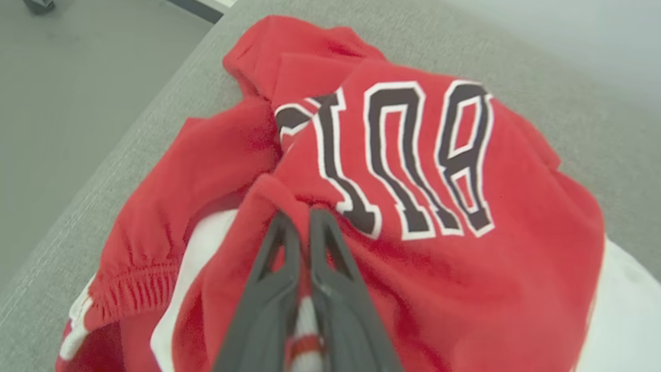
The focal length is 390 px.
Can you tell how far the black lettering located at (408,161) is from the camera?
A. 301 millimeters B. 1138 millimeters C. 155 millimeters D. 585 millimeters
C
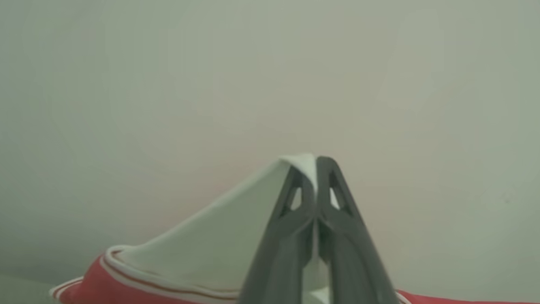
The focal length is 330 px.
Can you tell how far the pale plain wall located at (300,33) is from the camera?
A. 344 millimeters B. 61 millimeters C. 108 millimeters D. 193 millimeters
A
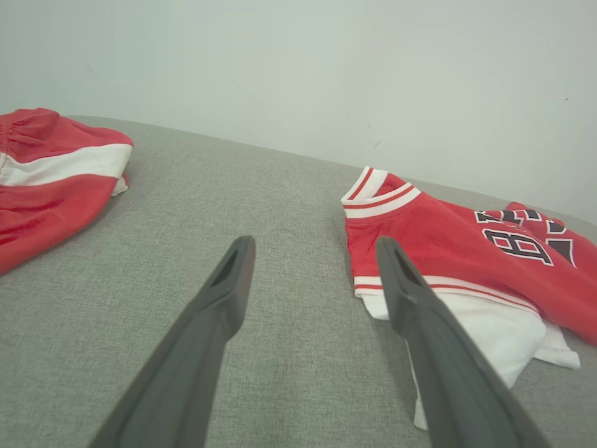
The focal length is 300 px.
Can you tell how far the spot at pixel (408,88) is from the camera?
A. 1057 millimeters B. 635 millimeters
B
